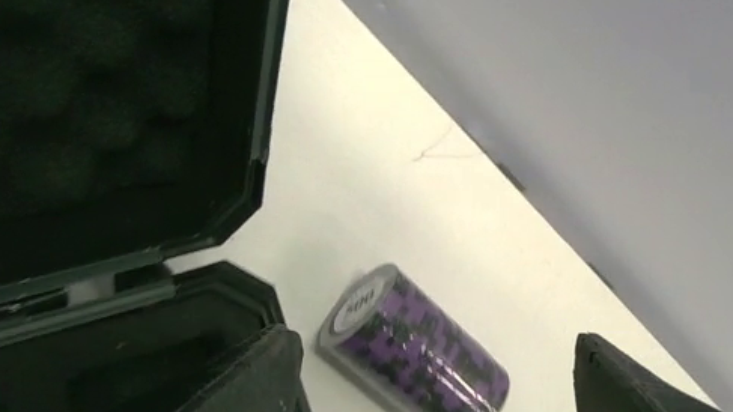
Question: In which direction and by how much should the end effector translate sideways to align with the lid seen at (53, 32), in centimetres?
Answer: left 7.6 cm

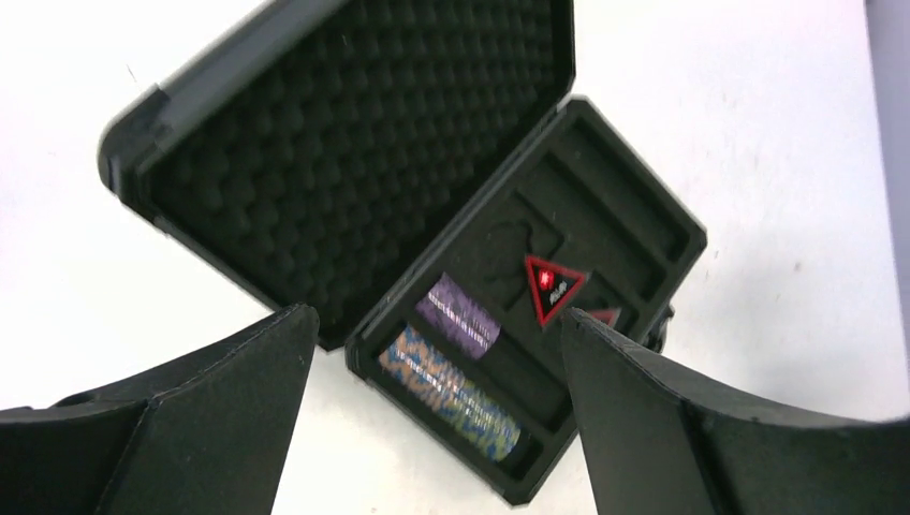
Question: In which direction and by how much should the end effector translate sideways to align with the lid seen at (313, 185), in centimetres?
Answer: left 8.5 cm

